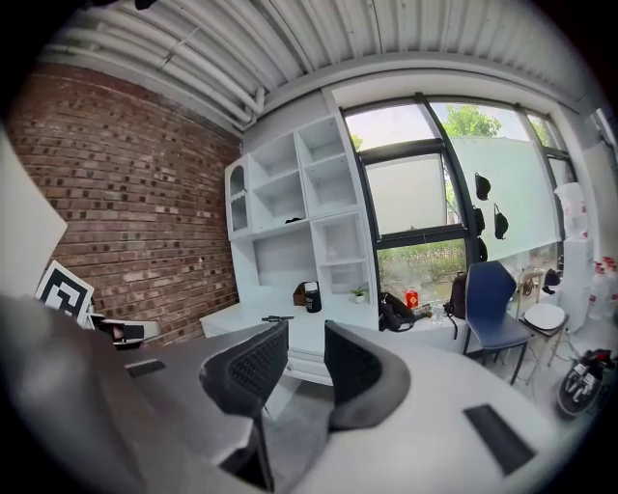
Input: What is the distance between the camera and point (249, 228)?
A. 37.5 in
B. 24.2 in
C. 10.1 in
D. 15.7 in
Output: A
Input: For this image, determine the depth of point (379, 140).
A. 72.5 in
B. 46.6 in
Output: B
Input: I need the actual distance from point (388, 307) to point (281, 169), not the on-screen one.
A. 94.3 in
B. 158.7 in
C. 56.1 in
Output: C
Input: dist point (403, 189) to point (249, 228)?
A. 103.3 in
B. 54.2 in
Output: B
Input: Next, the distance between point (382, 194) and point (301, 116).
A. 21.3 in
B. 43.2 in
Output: B
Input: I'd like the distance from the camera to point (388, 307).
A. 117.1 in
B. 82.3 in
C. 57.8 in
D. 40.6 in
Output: D
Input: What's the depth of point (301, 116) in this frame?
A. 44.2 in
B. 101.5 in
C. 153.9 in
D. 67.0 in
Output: A
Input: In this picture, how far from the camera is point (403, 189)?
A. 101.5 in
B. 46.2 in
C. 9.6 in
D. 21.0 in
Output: B
